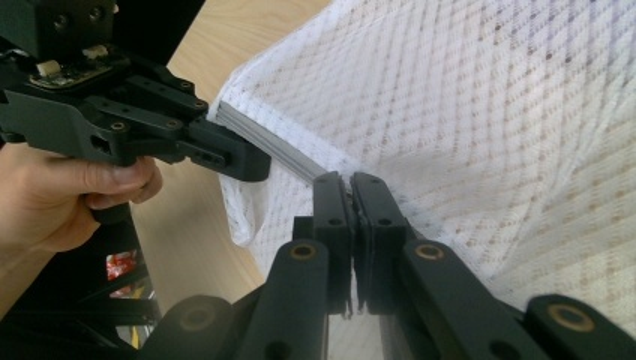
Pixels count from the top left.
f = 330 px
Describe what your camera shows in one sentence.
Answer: A white mesh-like fabric item with a grey strip along its edge lies on a pale wooden surface, with my black gripper jaws in front and a hand near another black mechanical gripper on the left.
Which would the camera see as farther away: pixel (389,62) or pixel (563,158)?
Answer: pixel (389,62)
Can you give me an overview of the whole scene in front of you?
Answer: My black gripper jaws reach in from the bottom over a white, textured fabric item resting on a light wooden surface. On the left, a person's hand is at another black gripper-like device, whose tip is near a grey strip along the fabric's edge. The area at the lower left is dark, with a small red and white item visible there.
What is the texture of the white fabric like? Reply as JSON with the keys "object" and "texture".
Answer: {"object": "white fabric", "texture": "open, mesh-like weave with rows of small holes"}
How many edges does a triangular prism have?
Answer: Nine edges
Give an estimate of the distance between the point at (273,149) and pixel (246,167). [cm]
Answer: approx. 2.2 cm
